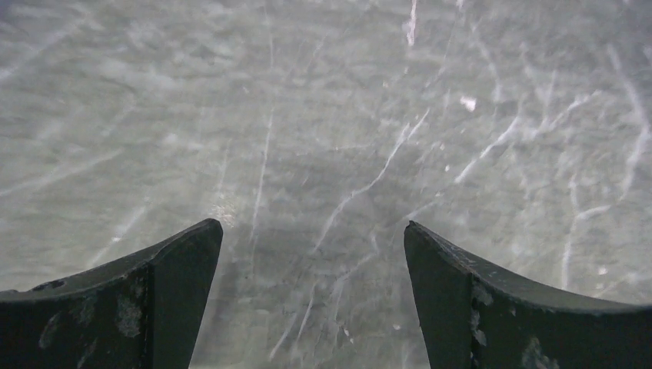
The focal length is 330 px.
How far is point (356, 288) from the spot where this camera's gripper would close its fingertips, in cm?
5.1

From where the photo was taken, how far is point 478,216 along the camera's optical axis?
20.5cm

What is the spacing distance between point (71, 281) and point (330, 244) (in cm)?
12.4

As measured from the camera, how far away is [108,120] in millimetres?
197

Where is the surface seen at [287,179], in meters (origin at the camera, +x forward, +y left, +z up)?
(0.197, 0.022, 0.004)

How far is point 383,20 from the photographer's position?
268mm

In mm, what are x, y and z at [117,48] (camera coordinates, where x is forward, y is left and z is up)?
(220, 139, 92)

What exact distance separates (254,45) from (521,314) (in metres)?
0.233

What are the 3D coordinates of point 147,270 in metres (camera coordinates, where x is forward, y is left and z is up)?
(0.088, 0.048, -0.022)

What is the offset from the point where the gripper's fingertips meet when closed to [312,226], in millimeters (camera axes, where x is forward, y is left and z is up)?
(38, 1, -5)

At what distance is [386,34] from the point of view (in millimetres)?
261

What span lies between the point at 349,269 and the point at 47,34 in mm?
247

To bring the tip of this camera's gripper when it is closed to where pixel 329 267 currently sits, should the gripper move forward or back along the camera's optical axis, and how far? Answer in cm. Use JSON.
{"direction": "forward", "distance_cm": 3.0}

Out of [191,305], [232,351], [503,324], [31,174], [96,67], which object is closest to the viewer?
[503,324]

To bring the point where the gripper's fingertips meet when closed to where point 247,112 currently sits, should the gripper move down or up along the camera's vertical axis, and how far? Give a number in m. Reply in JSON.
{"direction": "up", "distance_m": 0.065}

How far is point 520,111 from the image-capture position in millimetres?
247

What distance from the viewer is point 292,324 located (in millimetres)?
165

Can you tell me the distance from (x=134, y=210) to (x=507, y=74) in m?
0.280

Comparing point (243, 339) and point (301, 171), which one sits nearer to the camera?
point (243, 339)

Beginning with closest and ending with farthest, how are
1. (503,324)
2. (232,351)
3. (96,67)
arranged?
(503,324), (232,351), (96,67)

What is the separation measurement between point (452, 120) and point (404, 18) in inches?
4.02

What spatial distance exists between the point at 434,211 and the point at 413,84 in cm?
10.0

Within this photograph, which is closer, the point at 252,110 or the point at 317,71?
the point at 252,110

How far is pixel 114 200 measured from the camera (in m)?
0.178

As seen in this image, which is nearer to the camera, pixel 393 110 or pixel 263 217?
pixel 263 217

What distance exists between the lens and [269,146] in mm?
205

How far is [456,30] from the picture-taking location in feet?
0.904
